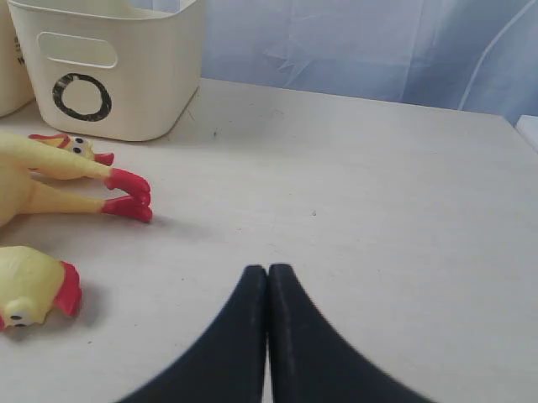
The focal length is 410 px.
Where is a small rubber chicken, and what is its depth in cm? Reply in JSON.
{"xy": [38, 283], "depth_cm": 27.7}
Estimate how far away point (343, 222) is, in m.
0.413
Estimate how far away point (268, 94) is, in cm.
65.2
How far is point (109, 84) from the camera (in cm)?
43.6
